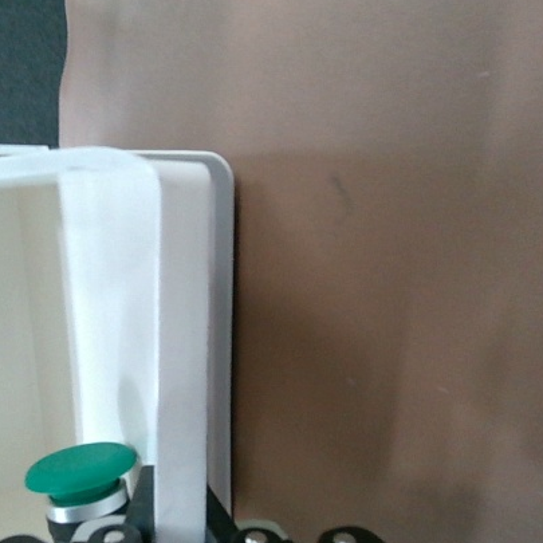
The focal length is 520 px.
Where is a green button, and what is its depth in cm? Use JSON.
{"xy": [79, 475], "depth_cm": 18.0}
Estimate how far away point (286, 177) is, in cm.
23.5
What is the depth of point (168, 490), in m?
0.13
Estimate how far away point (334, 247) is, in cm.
21.0
